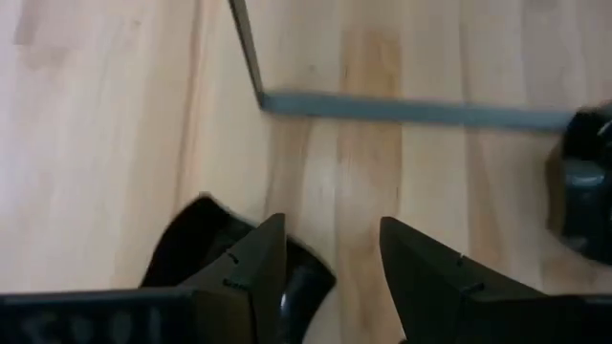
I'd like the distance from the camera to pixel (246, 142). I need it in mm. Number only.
218
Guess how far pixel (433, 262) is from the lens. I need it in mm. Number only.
72
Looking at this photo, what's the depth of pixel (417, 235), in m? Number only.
0.088
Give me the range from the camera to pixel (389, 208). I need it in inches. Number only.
8.5
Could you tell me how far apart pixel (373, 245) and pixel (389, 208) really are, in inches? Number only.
1.1
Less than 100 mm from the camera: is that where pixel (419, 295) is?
yes
